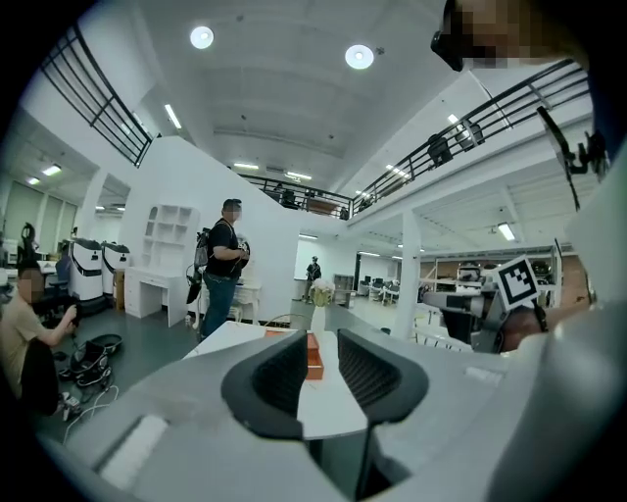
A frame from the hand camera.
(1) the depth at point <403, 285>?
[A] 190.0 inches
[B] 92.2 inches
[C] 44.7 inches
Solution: [B] 92.2 inches
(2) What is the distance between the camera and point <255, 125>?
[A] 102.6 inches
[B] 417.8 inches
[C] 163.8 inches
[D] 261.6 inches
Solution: [C] 163.8 inches
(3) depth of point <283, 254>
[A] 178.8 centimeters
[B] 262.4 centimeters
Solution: [B] 262.4 centimeters
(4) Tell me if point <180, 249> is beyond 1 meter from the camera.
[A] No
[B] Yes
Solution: [B] Yes
